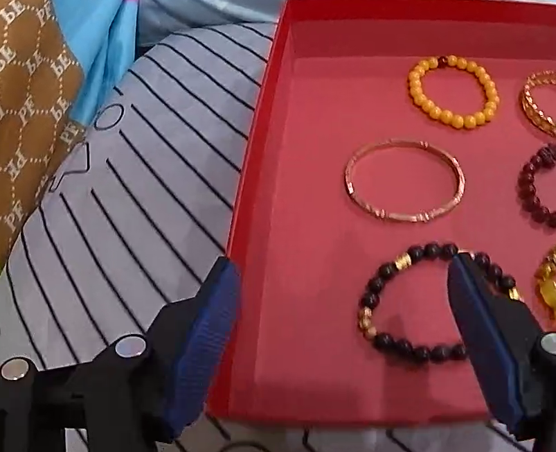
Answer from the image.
Find the real distance, not the image one, between the surface at 144,28 and the surface at 501,237. Measure in centimetres. Tell me briefly.
Answer:
Somewhere around 33.5 cm.
Which sits closer to the camera, the surface at 505,313 or the surface at 501,237, in this frame? Tell me briefly.
Answer:
I'd say the surface at 505,313.
Depth to the surface at 311,311, please. Measure in centimetres. Tell me briefly.
Answer:
Roughly 18.2 cm.
I need the actual distance from the surface at 257,359 to the surface at 443,301, not the on-screen one. Measure in centimetres. Tell me briefly.
Answer:
Just about 8.3 cm.
what depth is the surface at 17,313 at
Measure in centimetres. Tell me briefly.
Answer:
About 19.9 cm.
Give an estimate of the distance between the surface at 311,311 and the surface at 17,313. Measure in centimetres. Tell me briefly.
Answer:
~15.8 cm
